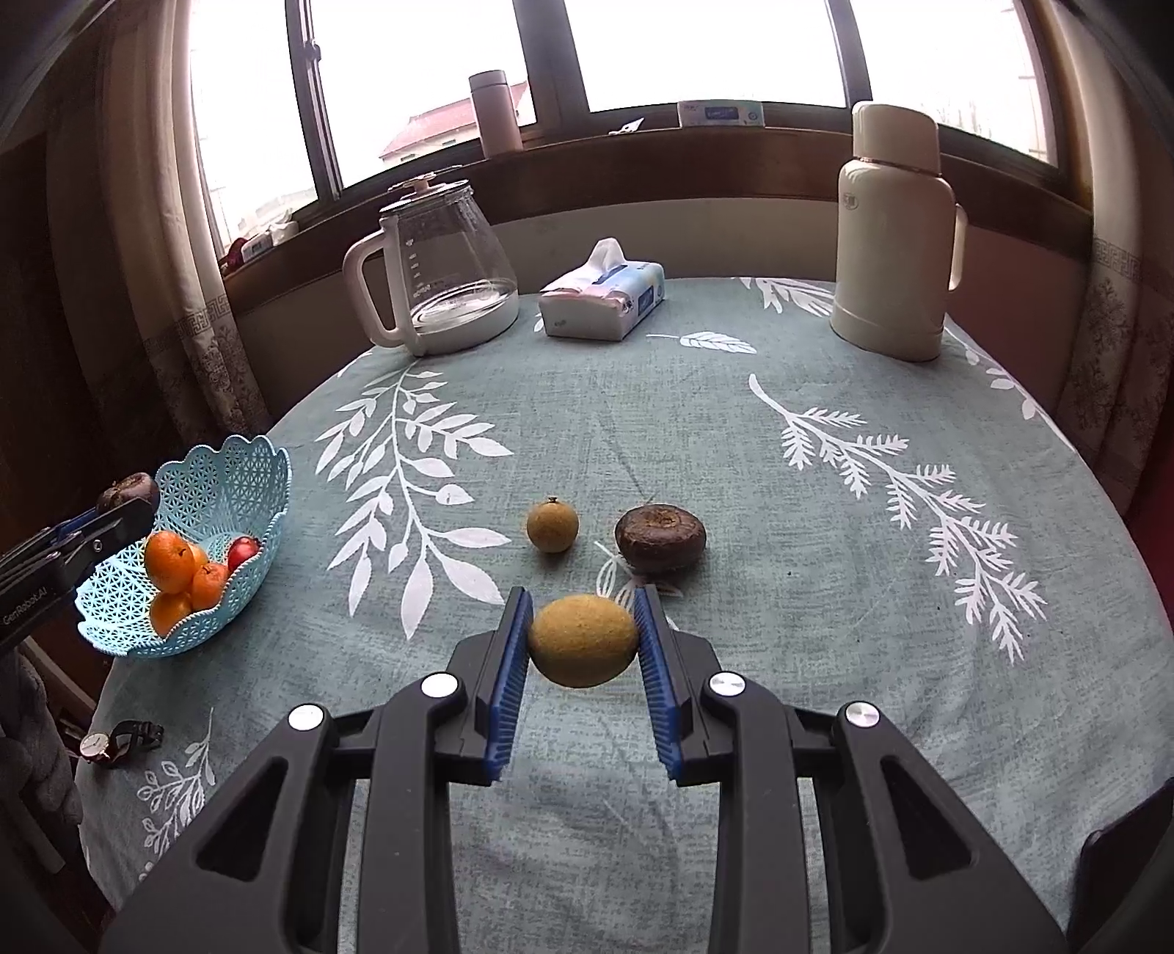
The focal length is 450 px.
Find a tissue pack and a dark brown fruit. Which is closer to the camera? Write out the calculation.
Tissue pack: at (601, 299), depth ~ 40.9 cm
Dark brown fruit: at (658, 538), depth ~ 20.2 cm
Depths: 20.2 < 40.9
Closer to the camera: dark brown fruit
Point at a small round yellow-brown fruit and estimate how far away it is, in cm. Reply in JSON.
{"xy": [585, 637], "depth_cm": 10.6}
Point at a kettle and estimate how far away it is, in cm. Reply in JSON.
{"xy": [450, 276], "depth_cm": 47.1}
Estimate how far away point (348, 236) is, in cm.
67.3
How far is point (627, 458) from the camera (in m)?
0.285
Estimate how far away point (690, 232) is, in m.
0.592
